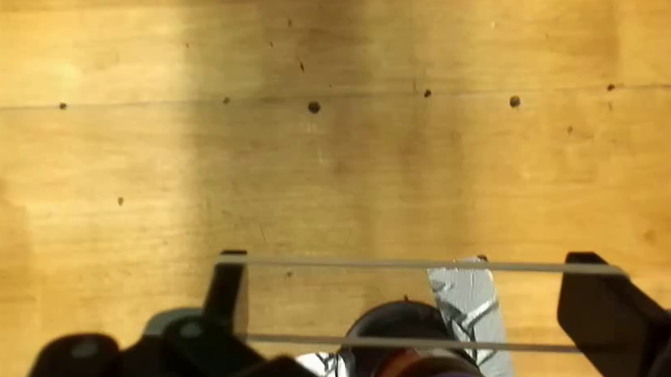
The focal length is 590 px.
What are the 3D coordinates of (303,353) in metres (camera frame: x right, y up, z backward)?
(-0.026, -0.129, -0.462)

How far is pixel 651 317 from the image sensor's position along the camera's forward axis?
12.9cm

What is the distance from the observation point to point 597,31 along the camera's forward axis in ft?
1.599

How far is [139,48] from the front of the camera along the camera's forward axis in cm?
45.7

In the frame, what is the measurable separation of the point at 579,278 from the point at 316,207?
1.055 feet

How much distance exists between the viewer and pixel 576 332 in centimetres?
15.7

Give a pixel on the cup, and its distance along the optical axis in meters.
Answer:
(436, 366), 0.359 meters

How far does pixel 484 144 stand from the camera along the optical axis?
1.571 ft

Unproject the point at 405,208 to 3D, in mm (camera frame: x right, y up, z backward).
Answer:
(55, -16, -472)

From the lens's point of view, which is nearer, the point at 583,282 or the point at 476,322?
the point at 583,282

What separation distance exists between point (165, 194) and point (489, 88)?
0.886 feet

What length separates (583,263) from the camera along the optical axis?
157mm

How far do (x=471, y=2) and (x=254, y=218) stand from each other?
9.56 inches

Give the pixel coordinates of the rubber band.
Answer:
(341, 263)

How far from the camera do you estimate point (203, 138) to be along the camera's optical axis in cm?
46.1

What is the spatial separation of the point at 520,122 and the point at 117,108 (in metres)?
0.318

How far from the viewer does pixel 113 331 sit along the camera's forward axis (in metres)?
0.451
